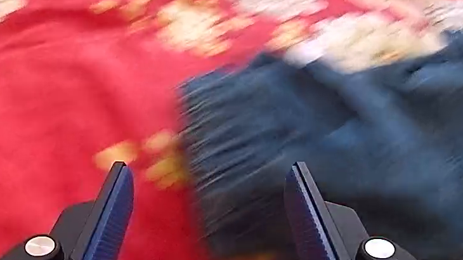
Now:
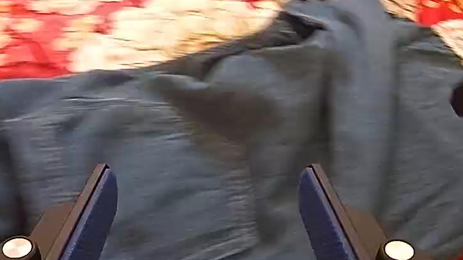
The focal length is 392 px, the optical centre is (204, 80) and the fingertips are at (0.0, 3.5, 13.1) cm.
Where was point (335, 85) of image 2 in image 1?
out of view
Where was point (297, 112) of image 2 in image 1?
out of view
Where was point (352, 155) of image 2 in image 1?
out of view
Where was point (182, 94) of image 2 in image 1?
[395, 93]
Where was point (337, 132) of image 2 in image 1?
out of view
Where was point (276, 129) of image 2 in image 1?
[454, 132]
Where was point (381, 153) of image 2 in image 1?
out of view
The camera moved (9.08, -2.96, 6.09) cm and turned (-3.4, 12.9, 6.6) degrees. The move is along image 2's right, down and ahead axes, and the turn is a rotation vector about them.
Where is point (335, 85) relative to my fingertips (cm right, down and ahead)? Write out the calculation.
Same point in image 1: out of view, so can't triangulate
Depth by eye ~ 25.0 cm
Right of the camera ~ 8.7 cm
Down from the camera ~ 0.3 cm
From the fingertips = (right, down, depth) - fingertips = (8.7, 0.3, 25.0) - (0.0, 3.5, 13.1) = (8.7, -3.2, 11.9) cm
Would closing now pinch that exact spot? no
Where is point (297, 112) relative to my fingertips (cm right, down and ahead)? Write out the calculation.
Same point in image 1: out of view, so can't triangulate
Depth by eye ~ 22.4 cm
Right of the camera = (x - centre x) * depth / focal length = (297 - 204) * 22.4 / 392 = 5.3 cm
Down from the camera = (y - centre y) * depth / focal length = (112 - 80) * 22.4 / 392 = 1.8 cm
From the fingertips = (right, down, depth) - fingertips = (5.3, 1.8, 22.4) - (0.0, 3.5, 13.1) = (5.3, -1.7, 9.3) cm
Would closing now pinch that exact spot? no
